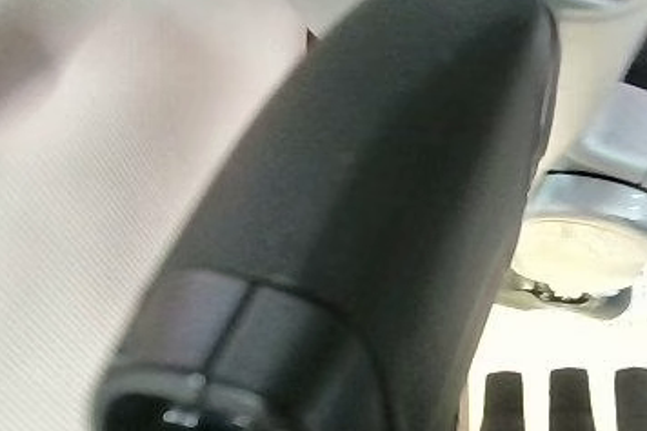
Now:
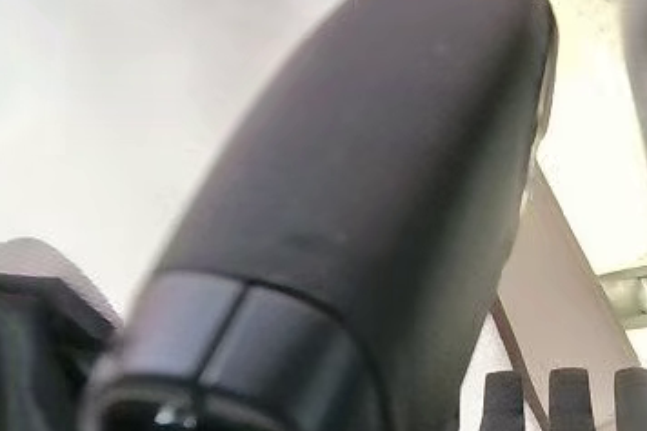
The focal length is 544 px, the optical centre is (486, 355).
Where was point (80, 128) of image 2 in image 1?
out of view
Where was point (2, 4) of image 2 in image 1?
out of view
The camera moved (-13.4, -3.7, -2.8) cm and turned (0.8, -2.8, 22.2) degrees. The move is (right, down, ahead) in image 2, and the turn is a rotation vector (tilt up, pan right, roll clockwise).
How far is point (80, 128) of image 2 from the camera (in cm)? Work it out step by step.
In image 1: out of view, so can't triangulate
Depth by eye ~ 29.4 cm
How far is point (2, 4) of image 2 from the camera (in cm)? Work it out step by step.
In image 1: out of view, so can't triangulate
Depth by eye ~ 29.7 cm
